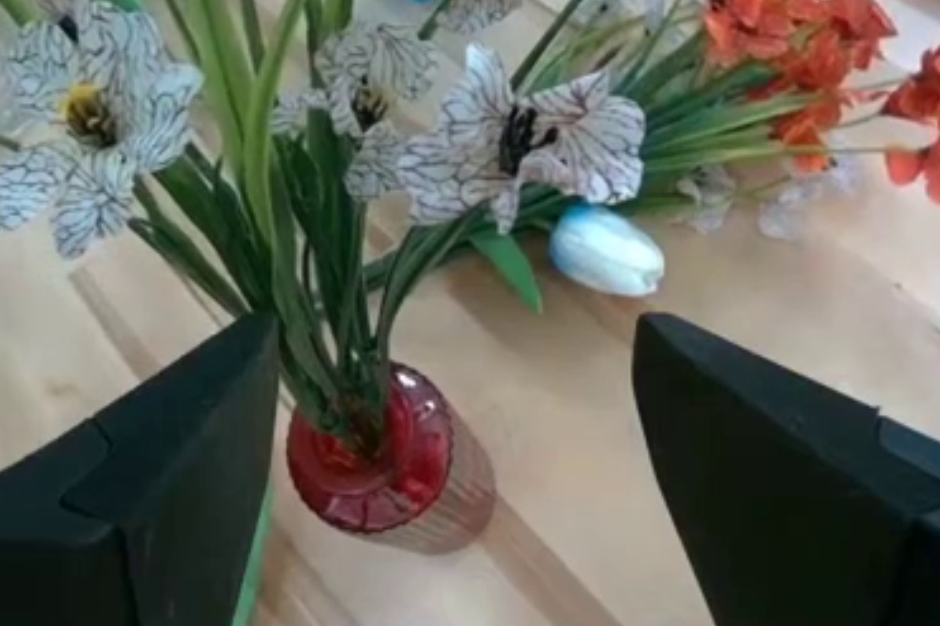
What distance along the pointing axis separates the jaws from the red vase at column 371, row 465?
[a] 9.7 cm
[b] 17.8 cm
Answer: a
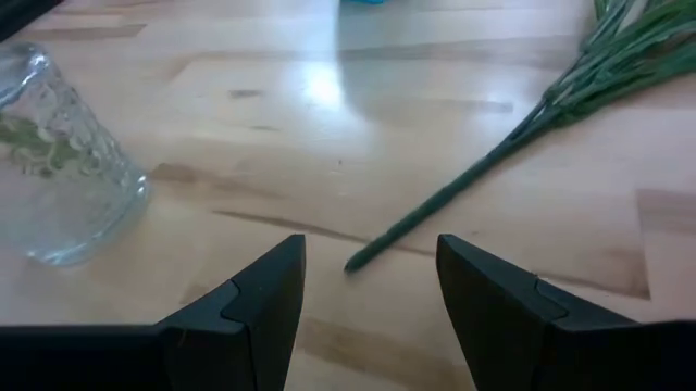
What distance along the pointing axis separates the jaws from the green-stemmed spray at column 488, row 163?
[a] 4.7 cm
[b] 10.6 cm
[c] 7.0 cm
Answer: a
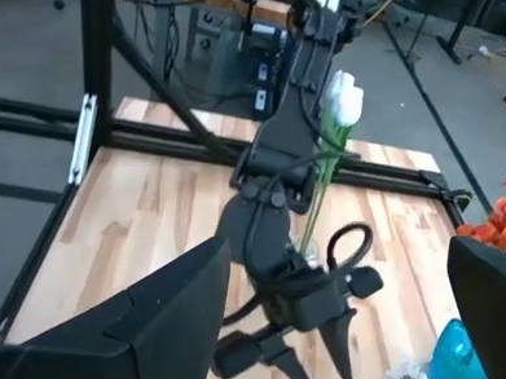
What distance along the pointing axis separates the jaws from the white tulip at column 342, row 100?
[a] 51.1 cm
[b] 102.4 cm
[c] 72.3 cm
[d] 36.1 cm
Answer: d
